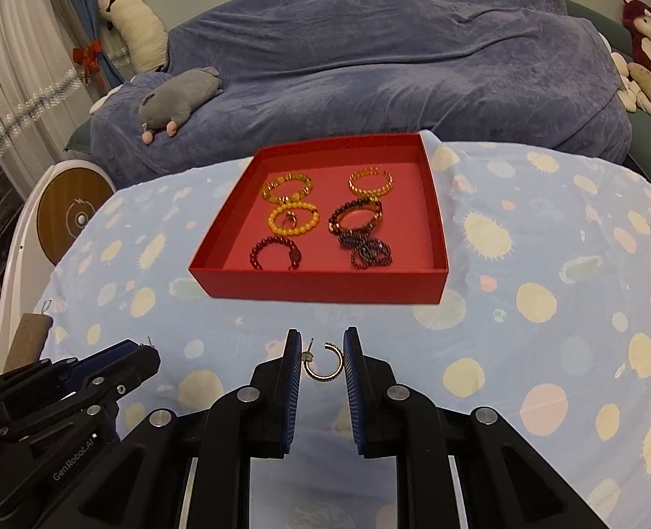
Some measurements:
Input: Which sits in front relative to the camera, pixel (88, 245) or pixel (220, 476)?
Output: I'd say pixel (220, 476).
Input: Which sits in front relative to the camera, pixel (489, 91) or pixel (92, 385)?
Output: I'd say pixel (92, 385).
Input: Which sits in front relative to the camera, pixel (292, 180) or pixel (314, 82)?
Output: I'd say pixel (292, 180).
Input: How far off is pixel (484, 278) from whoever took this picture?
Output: Its depth is about 0.247m.
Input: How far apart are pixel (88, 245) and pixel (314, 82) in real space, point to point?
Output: Looks like 0.870m.
